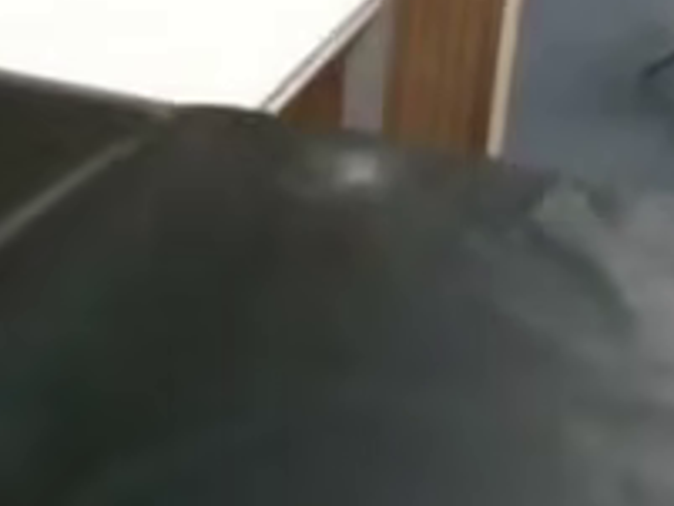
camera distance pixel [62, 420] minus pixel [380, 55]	-78.2cm
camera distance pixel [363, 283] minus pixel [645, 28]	-332.6cm
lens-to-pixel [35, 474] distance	34.7cm
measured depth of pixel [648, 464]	36.1cm
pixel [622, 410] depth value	38.8cm
